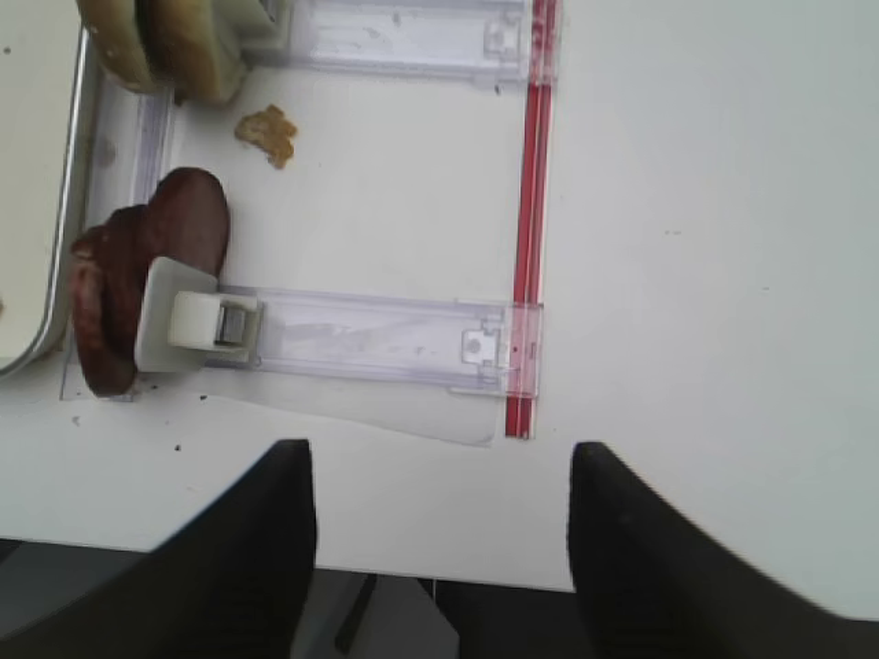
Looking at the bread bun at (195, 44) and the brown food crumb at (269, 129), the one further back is the brown food crumb.
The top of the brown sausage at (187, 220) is 5.8 cm above the table.
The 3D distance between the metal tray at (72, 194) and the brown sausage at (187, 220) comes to 6.8 cm.
